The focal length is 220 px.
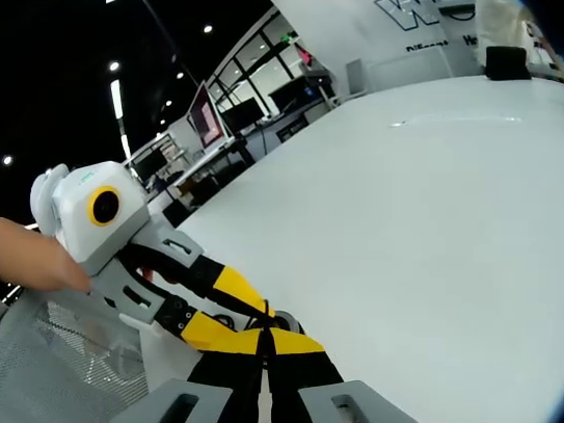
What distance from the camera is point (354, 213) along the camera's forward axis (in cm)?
22.9

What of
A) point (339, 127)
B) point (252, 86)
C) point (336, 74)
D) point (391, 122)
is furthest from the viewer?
point (252, 86)

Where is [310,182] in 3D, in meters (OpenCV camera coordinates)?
(0.046, -0.048, 0.357)

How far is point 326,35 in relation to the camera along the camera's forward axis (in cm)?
152.2

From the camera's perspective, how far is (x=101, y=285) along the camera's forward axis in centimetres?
11.0

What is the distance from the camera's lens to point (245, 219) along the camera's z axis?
0.367m

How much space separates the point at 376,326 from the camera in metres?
0.118

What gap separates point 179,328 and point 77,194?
0.106m

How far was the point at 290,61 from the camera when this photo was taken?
2594 mm

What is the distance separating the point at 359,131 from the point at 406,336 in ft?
1.451

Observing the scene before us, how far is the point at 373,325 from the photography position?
0.120 meters

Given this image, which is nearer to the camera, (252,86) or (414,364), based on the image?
(414,364)

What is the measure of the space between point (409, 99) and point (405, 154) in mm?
363

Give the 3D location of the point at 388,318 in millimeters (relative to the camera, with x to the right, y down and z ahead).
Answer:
(70, 68, 118)

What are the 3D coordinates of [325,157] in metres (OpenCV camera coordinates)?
(0.086, -0.106, 0.417)

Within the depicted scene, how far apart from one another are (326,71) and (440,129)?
2034 mm

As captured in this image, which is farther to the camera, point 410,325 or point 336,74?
point 336,74

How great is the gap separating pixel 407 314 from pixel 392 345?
0.023m

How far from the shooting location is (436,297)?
10.8 centimetres

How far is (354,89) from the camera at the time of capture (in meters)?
1.720

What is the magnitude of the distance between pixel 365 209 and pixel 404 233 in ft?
0.206

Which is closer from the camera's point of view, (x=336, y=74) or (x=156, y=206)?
(x=336, y=74)

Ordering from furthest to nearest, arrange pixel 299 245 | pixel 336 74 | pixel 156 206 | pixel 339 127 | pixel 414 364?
pixel 156 206, pixel 336 74, pixel 339 127, pixel 299 245, pixel 414 364
